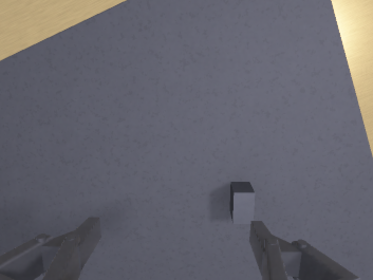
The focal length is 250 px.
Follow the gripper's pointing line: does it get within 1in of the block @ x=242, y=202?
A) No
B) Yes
A)
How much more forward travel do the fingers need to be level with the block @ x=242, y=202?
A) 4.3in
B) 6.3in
A)
